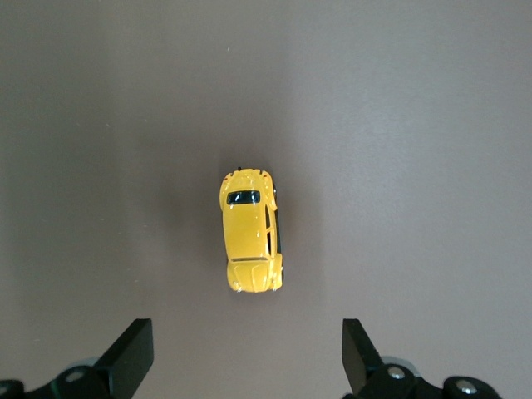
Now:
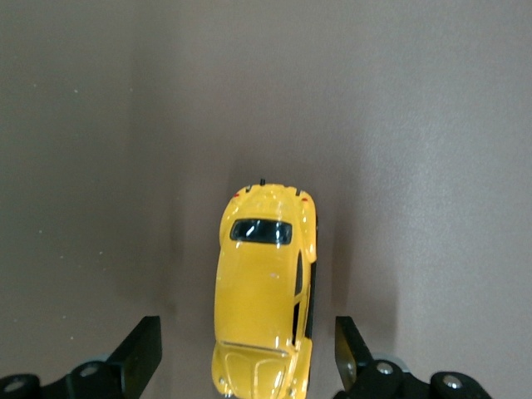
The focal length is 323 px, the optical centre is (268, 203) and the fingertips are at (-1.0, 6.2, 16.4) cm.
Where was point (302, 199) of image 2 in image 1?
[263, 175]
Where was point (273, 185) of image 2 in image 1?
[245, 170]
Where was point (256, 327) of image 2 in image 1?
[248, 248]
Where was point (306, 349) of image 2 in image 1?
[278, 258]
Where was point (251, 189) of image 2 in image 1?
[233, 173]
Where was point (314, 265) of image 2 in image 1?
[276, 212]
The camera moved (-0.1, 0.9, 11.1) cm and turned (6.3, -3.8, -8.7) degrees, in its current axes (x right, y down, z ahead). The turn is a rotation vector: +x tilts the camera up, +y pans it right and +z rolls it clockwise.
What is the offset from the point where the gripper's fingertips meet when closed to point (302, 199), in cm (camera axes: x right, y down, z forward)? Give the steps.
Same point in image 1: (263, 175)
Lens distortion: small
Corrected for the turn = (263, 175) rotated by (-6.3, 3.8, 8.7) degrees = (286, 212)
Shift in x = 286 - 302 = -16 px
Pixels from centre = 286 - 268 = 18 px
Depth = (focal length * move right - pixels from centre * move ahead) / shift = (323 * (-0.1) - 18 * 11.1) / (-16) = (-32.3 - 199.8) / (-16) = -232.1 / (-16) = 14.5 cm
Right of the camera = (x - centre x) * depth / focal length = (302 - 268) * 14.5 / 323 = 1.5 cm
Down from the camera = (y - centre y) * depth / focal length = (199 - 203) * 14.5 / 323 = -0.2 cm
From the fingertips = (right, down, depth) - fingertips = (1.5, -0.2, 14.5) - (-1.0, 6.2, 16.4) = (2.5, -6.4, -1.9) cm
Between the fingers? no
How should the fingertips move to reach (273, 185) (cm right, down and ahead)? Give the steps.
Same point in image 1: (245, 170)
Lens distortion: small
Corrected for the turn = (245, 170) rotated by (-6.3, 3.8, 8.7) degrees = (269, 204)
Shift in y = 204 - 185 = 19 px
Pixels from centre = 204 - 203 = 1 px
Depth = (focal length * move down - pixels from centre * move ahead) / shift = (323 * 0.9 - 1 * 11.1) / 19 = (290.7 - 11.1) / 19 = 279.6 / 19 = 14.7 cm
Right of the camera = (x - centre x) * depth / focal length = (273 - 268) * 14.7 / 323 = 0.2 cm
Down from the camera = (y - centre y) * depth / focal length = (185 - 203) * 14.7 / 323 = -0.8 cm
From the fingertips = (right, down, depth) - fingertips = (0.2, -0.8, 14.7) - (-1.0, 6.2, 16.4) = (1.2, -7.0, -1.7) cm
Between the fingers? no
